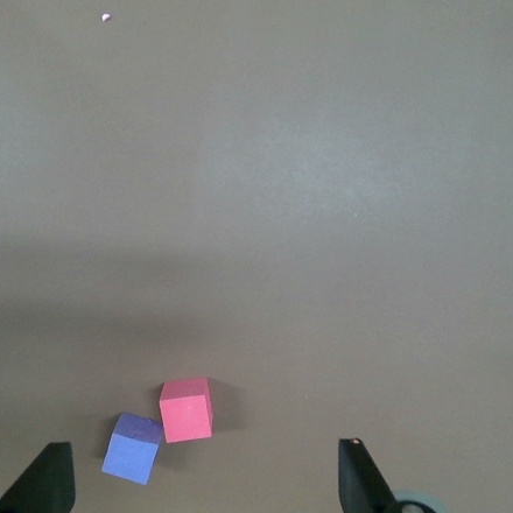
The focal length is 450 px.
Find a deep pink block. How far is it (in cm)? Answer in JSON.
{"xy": [185, 408], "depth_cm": 57.0}
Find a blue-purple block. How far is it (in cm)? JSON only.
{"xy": [136, 436], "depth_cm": 58.8}
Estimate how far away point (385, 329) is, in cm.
61.3
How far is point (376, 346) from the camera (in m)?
0.617
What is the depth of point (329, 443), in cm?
64.2
